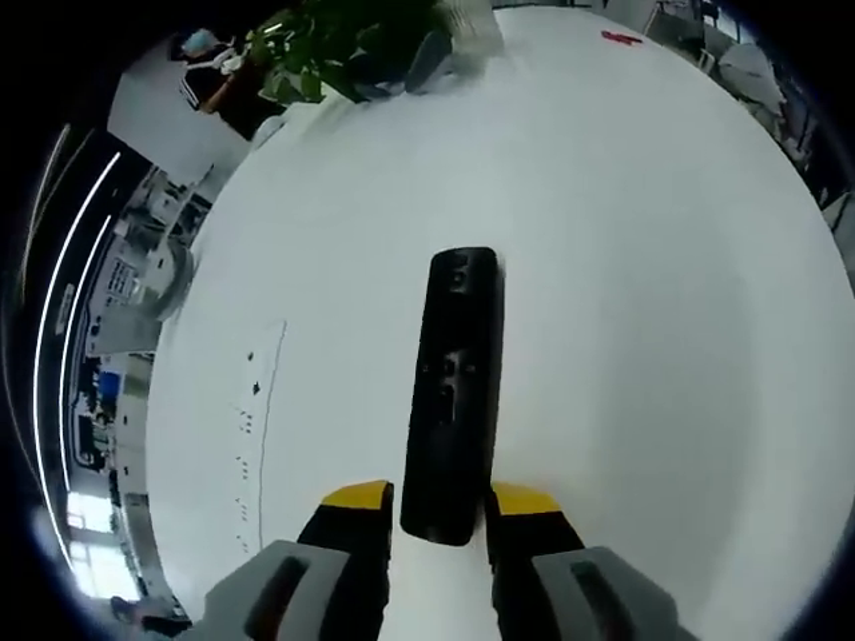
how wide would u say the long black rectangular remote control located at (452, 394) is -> 4.0 cm.
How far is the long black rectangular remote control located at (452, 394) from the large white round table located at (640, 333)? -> 10.3 cm.
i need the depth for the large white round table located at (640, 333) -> 12.1 cm.
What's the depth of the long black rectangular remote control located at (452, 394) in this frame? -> 13.2 cm.
